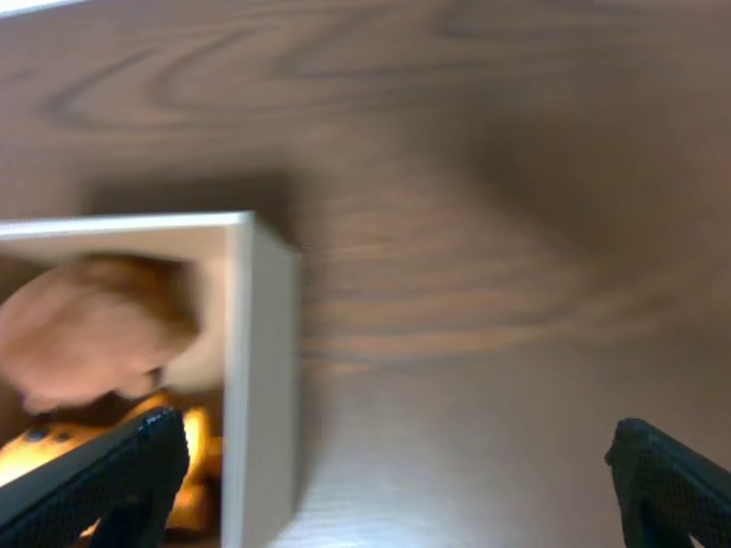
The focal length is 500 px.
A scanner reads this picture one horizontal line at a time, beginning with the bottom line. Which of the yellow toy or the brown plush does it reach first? the yellow toy
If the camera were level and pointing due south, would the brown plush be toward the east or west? east
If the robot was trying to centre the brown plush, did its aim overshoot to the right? yes
